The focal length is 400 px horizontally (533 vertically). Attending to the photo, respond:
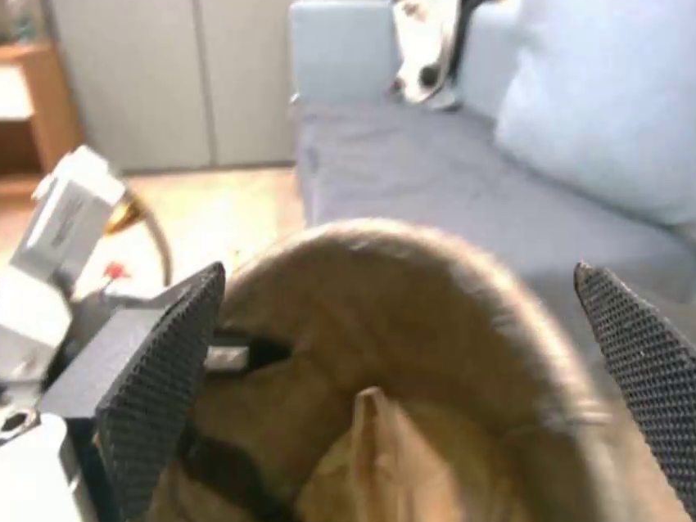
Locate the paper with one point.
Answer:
(380, 475)

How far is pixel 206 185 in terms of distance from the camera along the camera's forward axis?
1817mm

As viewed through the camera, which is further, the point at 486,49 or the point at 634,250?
the point at 486,49

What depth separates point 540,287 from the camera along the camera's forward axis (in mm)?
634

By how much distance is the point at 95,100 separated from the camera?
5.763ft

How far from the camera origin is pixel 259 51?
1.795 m

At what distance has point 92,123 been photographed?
1.792 metres

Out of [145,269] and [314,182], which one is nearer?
[314,182]

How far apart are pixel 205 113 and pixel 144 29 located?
0.330 metres

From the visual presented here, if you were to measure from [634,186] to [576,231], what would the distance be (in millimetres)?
134

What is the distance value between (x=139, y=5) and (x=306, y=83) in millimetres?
696

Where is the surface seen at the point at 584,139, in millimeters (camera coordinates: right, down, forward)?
(497, -192, 820)

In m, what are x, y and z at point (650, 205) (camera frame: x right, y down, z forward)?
(0.565, -0.078, 0.721)

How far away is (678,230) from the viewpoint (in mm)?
699

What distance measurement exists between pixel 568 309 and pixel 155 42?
68.90 inches

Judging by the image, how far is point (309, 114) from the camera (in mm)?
1358

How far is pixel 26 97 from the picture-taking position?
149.0 cm

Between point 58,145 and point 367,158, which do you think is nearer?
point 367,158
